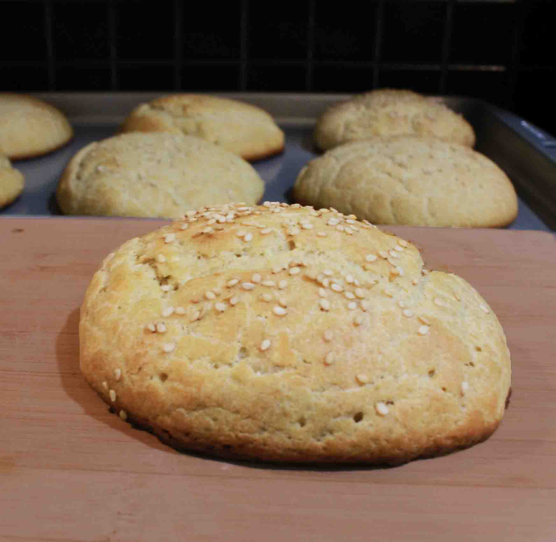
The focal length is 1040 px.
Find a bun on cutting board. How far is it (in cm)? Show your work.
Position in the image: (293, 338)
Opposite edges: (83, 309), (509, 372)
Apparent size = √((509 - 83)² + (372 - 309)²) = 431 px
Real size ≈ 11.0 cm
Distance from the camera = focal length × real size / apparent size = 1040 × 11.0 / 431 = 26.5 cm
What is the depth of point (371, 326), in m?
0.265
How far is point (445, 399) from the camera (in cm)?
26.1
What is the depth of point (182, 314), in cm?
26.8
